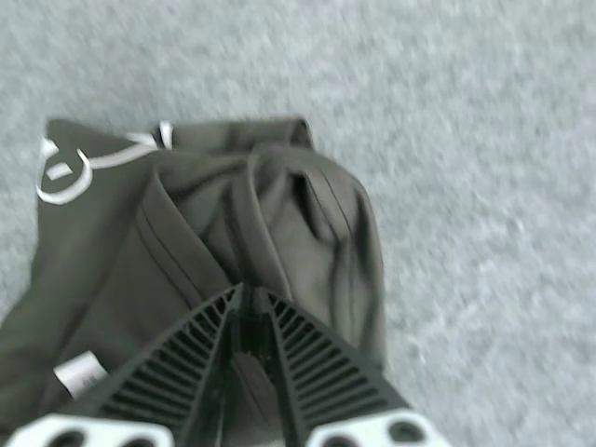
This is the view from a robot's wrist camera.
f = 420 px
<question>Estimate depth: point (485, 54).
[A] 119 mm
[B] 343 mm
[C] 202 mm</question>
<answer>[C] 202 mm</answer>
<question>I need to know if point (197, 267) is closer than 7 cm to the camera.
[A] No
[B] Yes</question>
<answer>[A] No</answer>
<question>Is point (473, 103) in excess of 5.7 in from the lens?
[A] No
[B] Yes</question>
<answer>[B] Yes</answer>
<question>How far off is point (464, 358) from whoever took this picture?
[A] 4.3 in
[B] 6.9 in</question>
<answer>[B] 6.9 in</answer>
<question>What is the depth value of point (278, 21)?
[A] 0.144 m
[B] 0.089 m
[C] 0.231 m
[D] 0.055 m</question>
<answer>[C] 0.231 m</answer>
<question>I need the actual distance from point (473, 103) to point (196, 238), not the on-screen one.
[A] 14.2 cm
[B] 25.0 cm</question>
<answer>[A] 14.2 cm</answer>
